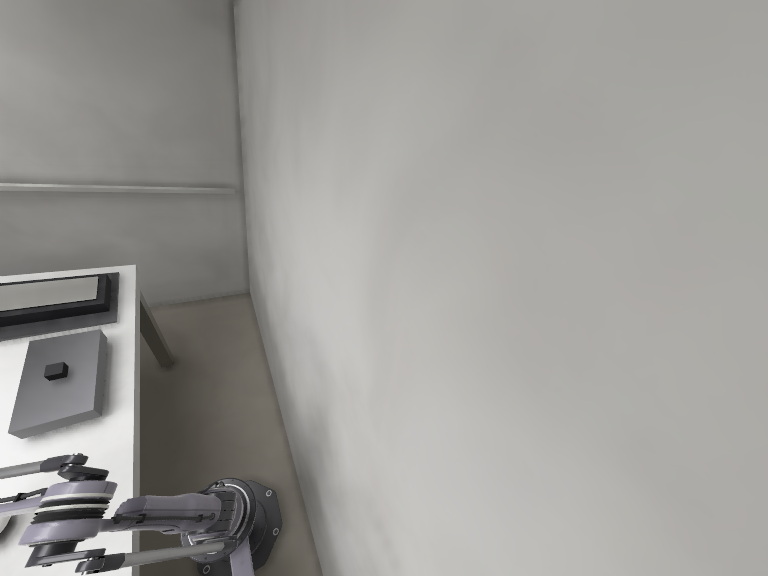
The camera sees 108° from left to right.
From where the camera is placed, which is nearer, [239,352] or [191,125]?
[191,125]

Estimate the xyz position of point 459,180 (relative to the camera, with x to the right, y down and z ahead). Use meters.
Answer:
(0.072, -0.103, 0.266)

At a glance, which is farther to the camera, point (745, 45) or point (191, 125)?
point (191, 125)

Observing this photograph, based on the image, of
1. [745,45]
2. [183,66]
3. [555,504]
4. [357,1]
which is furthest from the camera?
[183,66]

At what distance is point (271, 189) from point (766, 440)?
1.101 metres

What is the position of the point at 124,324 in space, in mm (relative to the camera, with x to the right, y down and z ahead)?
(-970, 136, 1037)

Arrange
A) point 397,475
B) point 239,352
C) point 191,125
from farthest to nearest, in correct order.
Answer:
point 239,352 → point 191,125 → point 397,475

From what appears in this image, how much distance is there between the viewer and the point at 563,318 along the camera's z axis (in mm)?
205

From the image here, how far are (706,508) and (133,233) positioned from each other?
207.0cm

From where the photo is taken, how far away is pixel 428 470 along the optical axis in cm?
39.3

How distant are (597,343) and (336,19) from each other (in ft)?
1.768

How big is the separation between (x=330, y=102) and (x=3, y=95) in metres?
1.359

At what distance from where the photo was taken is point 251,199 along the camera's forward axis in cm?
140.0

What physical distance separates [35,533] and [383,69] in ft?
2.312

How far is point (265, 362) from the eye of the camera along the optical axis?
6.235 ft

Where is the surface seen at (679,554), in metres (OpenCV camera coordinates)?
(0.180, 0.162, 0.169)

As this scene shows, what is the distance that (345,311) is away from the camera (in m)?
0.565

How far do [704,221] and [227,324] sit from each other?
2274 millimetres

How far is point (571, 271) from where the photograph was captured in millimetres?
195

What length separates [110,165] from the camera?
1.230m

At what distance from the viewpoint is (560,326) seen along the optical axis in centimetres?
20.7

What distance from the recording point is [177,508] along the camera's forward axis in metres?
0.504

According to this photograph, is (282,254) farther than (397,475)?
Yes
